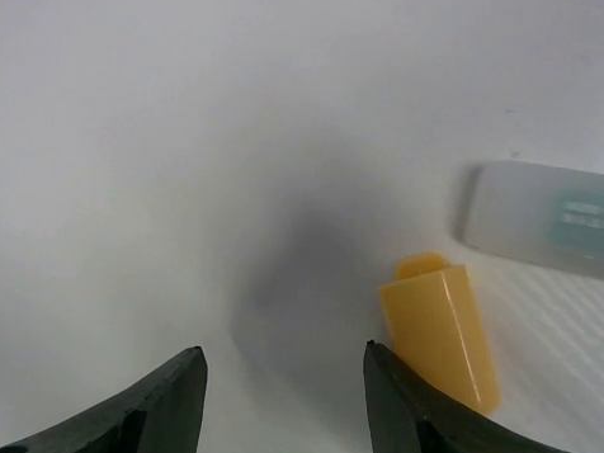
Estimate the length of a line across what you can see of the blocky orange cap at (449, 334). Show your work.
Actual size ≈ 2.3 cm
Opposite edges: (395, 351), (482, 325)
Apparent size = √((482 - 395)² + (351 - 325)²) = 91 px
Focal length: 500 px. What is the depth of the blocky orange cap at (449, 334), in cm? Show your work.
Depth = focal length × actual size / apparent size = 500 × 2.3 / 91 = 12.6 cm
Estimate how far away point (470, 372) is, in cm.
12.5
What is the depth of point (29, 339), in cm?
19.7
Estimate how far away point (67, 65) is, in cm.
17.4
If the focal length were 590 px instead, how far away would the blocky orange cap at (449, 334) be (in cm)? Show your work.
Depth = focal length × actual size / apparent size = 590 × 2.3 / 91 = 14.9 cm
